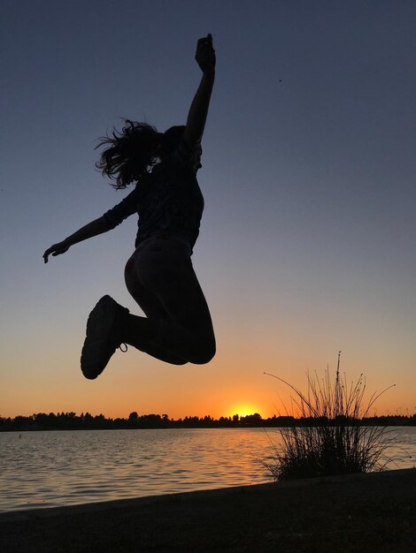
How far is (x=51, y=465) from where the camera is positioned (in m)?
24.6

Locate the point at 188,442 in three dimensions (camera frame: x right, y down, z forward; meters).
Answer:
(-2.02, 16.86, 56.31)

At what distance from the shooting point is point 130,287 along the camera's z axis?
9.75 ft

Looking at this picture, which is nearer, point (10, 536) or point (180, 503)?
point (10, 536)

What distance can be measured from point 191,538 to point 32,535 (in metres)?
0.93

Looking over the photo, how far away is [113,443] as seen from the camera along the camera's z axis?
196 ft

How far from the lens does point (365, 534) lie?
2836mm

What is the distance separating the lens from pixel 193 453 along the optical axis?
1221 inches

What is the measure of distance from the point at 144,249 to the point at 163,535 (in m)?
1.53

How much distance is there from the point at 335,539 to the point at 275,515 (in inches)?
28.2

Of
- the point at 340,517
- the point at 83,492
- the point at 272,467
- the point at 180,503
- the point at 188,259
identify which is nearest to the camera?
the point at 188,259

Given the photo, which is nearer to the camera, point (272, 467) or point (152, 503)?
point (152, 503)

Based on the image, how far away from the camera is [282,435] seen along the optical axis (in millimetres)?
7586

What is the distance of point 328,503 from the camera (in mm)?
3771

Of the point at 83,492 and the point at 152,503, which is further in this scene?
the point at 83,492

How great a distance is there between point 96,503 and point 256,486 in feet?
4.55

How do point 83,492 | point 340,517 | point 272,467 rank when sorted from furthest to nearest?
point 83,492
point 272,467
point 340,517

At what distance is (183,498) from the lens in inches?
165

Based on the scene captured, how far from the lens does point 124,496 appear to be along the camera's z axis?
11422 millimetres

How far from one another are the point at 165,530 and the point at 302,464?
13.9 ft

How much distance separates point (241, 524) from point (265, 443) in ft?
149

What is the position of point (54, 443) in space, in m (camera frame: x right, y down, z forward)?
(-17.87, 19.51, 64.50)

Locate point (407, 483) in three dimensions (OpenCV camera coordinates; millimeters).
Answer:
(1683, 1751, 4676)
